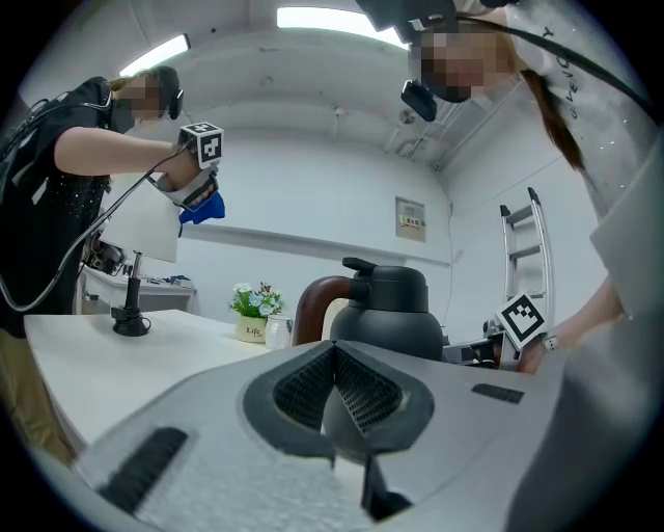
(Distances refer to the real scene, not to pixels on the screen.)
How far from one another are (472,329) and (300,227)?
232.4 cm

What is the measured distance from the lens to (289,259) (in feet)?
5.659

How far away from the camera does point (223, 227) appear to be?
157.5 cm

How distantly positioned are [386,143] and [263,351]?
279.0cm

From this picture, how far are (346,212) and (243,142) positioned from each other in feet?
6.116

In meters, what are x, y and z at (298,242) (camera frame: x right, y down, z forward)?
(-0.393, -0.246, 1.765)

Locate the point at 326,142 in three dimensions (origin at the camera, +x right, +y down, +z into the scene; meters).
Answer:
(-0.090, -1.755, 1.938)

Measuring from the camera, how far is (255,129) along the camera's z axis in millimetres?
1827

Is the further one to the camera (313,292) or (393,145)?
(393,145)

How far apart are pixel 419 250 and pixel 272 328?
1.994 m

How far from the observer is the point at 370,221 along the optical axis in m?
1.826

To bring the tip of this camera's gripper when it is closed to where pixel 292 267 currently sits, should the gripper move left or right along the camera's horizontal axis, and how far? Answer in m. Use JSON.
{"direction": "left", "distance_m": 0.459}

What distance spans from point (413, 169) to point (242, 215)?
2.543 meters

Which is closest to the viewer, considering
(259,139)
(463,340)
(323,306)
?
(323,306)

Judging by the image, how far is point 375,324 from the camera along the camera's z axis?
14.1 cm

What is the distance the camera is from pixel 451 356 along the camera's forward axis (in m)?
0.180

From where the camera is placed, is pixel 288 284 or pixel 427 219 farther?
pixel 427 219

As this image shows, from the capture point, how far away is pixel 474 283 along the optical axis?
1.496 meters

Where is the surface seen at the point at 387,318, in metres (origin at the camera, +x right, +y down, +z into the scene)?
(0.052, 0.052, 0.140)

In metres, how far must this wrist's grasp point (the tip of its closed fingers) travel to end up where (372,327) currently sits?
0.043

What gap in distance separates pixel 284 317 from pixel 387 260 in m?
1.673

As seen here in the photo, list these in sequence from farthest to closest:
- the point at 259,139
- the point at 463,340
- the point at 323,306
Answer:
the point at 259,139
the point at 463,340
the point at 323,306

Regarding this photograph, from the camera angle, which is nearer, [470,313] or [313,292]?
[313,292]

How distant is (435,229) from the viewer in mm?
1974

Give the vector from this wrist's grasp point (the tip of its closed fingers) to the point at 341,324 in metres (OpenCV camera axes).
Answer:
(0.002, 0.014, 0.058)

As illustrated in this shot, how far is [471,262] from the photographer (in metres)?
1.586

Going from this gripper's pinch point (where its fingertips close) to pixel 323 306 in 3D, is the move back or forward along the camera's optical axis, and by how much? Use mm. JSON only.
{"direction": "forward", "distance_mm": 20}
